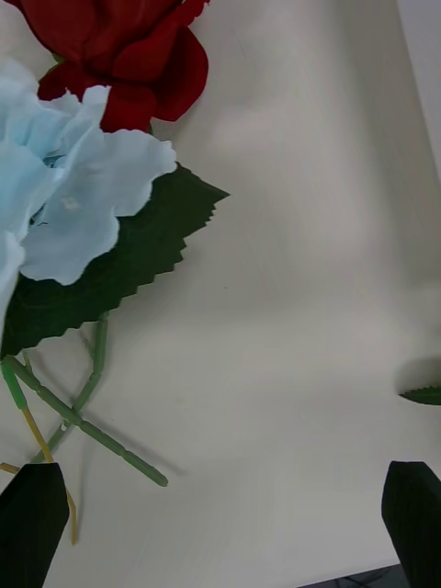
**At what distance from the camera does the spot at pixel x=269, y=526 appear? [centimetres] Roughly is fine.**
24 cm

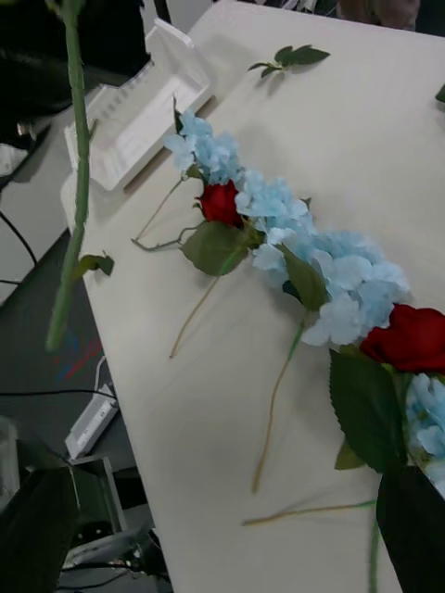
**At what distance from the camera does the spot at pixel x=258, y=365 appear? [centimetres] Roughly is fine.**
47 cm

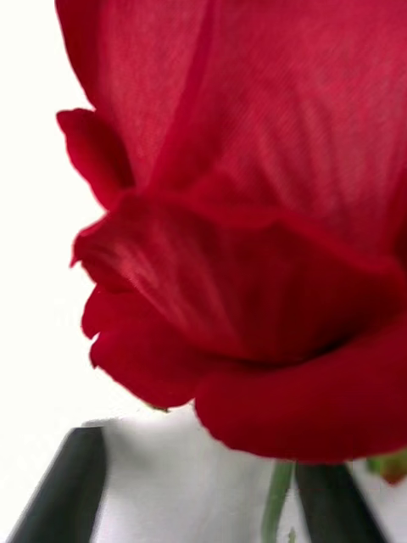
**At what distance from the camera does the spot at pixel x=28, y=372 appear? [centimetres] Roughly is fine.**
10 cm

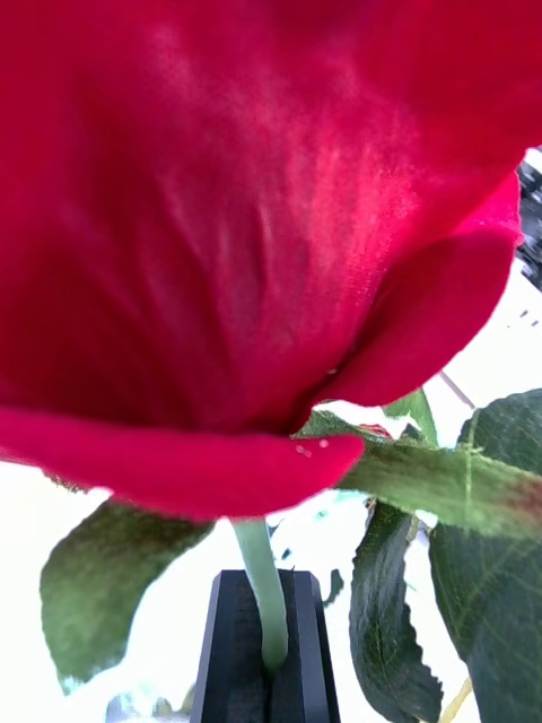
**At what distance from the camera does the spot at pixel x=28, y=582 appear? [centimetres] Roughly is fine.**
32 cm

